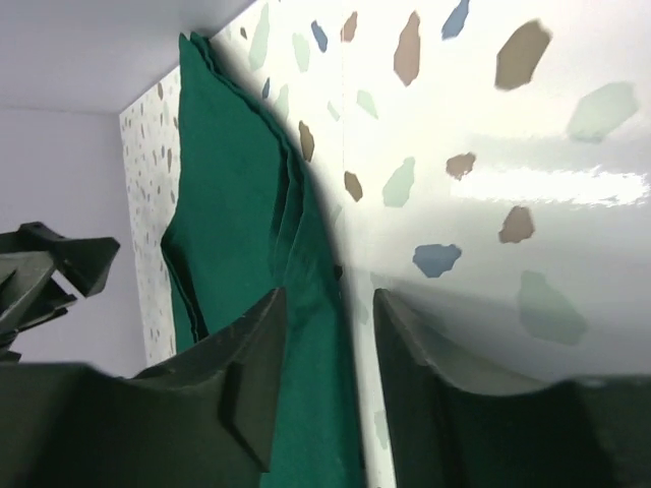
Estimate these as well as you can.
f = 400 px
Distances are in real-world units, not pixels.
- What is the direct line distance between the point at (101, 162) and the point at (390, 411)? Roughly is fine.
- Approximately 67 centimetres.
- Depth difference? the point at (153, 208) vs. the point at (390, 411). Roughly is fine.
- Approximately 36 centimetres.
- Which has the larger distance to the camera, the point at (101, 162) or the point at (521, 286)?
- The point at (101, 162).
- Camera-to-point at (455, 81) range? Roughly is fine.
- Approximately 11 centimetres.
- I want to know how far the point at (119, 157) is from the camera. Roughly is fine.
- Approximately 64 centimetres.
